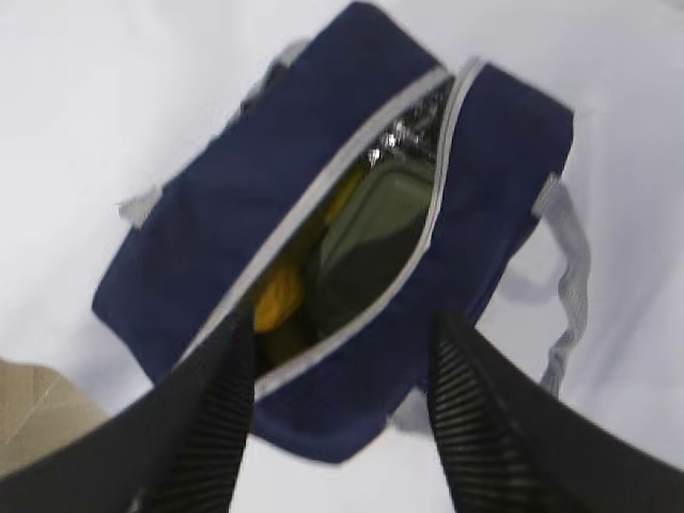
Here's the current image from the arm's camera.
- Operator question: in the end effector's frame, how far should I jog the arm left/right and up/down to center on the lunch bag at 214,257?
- Left by 5.5cm, down by 3.4cm.
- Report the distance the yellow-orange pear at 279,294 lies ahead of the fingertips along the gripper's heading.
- Around 19.5cm.
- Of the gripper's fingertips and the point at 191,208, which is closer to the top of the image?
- The point at 191,208.
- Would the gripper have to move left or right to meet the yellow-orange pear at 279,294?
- Left.
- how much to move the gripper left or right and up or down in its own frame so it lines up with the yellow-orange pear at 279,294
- Left by 3.6cm, down by 10.1cm.
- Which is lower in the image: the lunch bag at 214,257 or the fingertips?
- The fingertips.
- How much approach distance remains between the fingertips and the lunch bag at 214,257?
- Around 11.6cm.
